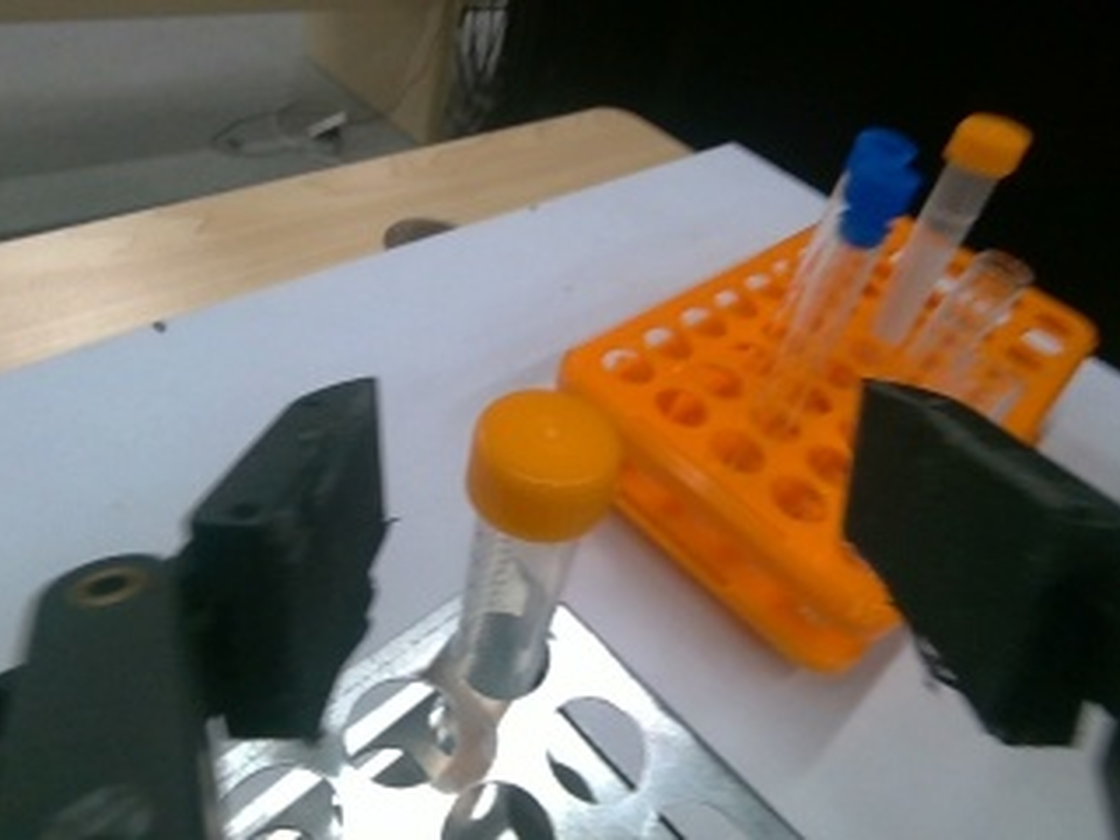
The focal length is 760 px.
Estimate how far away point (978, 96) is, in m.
0.930
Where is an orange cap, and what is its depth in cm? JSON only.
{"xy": [547, 446], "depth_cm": 10.3}
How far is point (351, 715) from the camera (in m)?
0.127
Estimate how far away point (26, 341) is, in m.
0.289
